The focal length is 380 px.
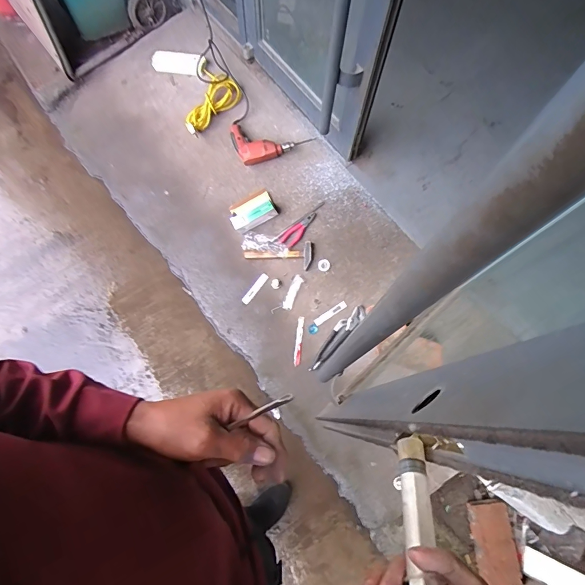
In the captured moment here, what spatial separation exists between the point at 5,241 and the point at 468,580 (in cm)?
146.0

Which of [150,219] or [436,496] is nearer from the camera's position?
[436,496]

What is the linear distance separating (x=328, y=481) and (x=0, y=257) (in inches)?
49.16

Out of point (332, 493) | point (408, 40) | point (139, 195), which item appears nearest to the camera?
point (332, 493)

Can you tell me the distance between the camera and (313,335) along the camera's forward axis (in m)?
1.212

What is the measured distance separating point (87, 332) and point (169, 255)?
1.168 feet

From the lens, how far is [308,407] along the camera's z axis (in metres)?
1.168

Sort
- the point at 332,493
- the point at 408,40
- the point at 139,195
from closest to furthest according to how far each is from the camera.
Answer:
the point at 332,493
the point at 139,195
the point at 408,40

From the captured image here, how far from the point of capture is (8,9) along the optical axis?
4.488 feet

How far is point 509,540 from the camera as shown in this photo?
1.052m

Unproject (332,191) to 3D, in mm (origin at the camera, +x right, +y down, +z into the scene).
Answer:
(134, -342, 1264)

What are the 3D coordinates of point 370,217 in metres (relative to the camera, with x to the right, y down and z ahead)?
(0.257, -0.248, 1.238)

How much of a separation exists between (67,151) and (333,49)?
99.9 centimetres

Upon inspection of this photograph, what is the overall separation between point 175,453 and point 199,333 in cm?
94.4

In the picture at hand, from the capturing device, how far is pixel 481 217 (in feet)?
0.626

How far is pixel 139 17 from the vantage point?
4.451 feet

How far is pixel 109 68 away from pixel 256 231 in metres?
0.891

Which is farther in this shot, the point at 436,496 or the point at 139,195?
the point at 139,195

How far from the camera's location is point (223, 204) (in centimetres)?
128.4

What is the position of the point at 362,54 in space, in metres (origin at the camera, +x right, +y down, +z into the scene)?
(0.176, -0.599, 0.943)

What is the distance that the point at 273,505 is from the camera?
1.090 m

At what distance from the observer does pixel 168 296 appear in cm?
125.6

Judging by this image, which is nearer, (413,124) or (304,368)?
(304,368)
